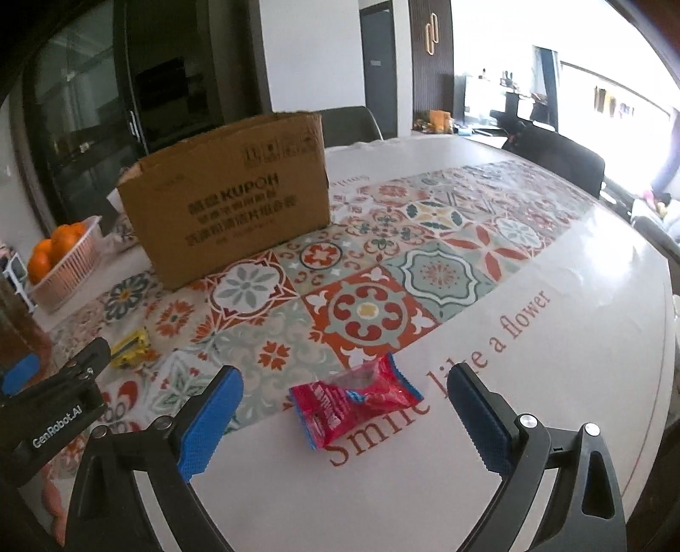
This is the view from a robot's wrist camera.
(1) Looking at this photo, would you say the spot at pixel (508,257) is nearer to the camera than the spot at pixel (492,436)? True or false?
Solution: False.
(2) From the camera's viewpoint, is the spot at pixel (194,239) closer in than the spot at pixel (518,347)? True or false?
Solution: False.
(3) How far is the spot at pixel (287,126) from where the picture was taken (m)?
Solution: About 0.231 metres.
